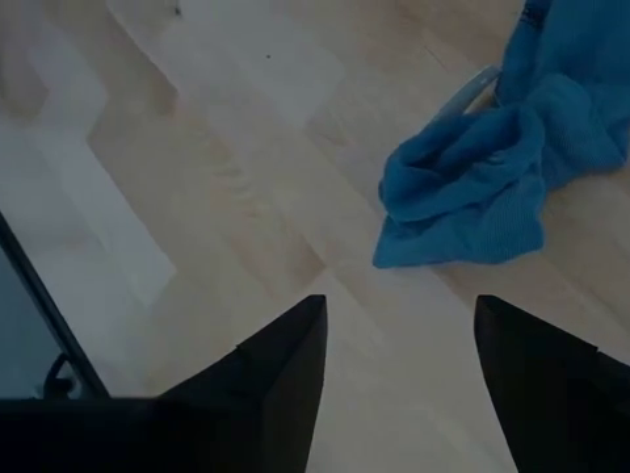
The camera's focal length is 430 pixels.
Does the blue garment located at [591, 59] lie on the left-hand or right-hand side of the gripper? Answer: Right.
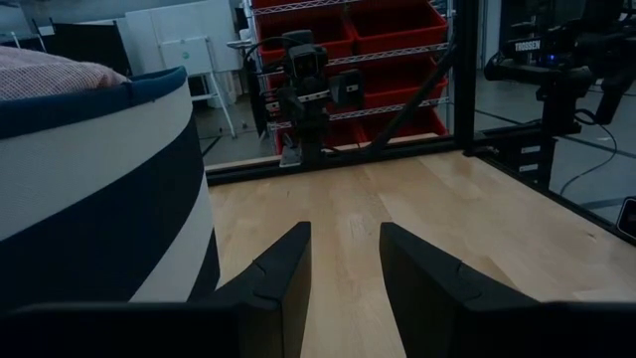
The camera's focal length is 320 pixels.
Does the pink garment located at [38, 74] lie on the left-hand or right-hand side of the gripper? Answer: Left.
